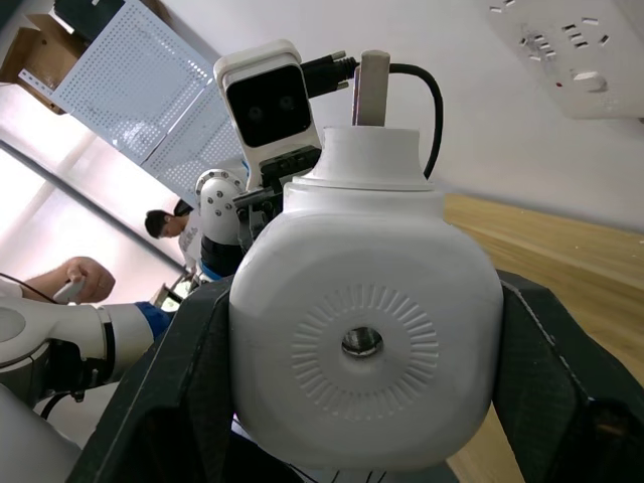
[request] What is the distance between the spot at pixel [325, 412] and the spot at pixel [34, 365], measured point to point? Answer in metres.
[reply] 0.292 m
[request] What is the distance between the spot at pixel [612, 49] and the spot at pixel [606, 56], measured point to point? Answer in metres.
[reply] 0.006 m
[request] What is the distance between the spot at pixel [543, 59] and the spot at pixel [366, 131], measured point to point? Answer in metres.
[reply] 0.225 m
